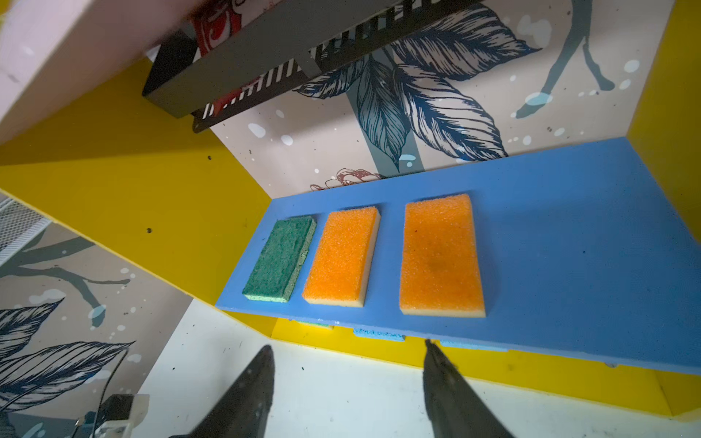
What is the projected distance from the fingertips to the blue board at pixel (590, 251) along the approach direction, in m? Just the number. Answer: 0.101
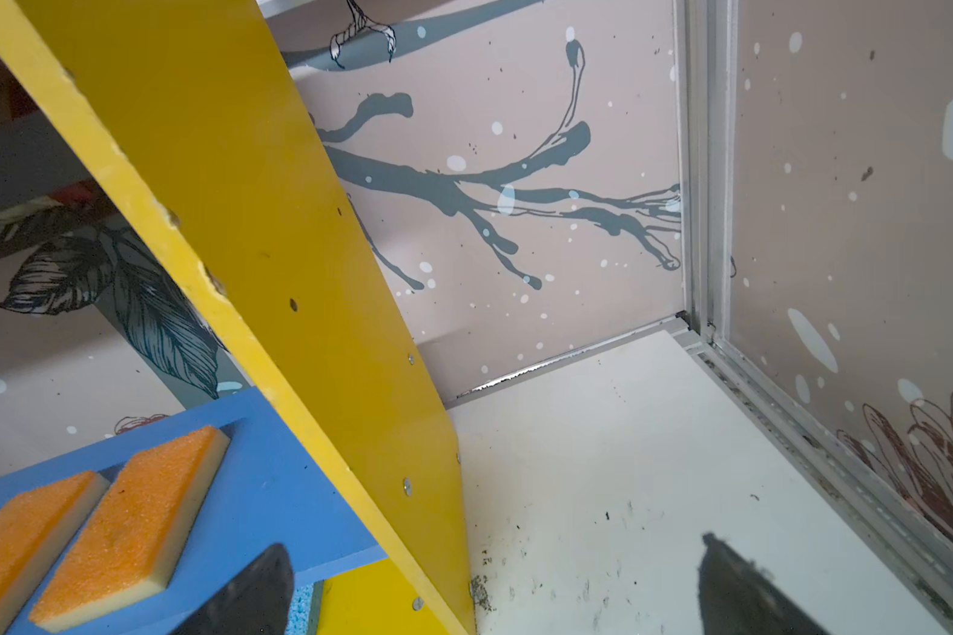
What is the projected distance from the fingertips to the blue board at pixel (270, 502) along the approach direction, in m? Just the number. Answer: 0.133
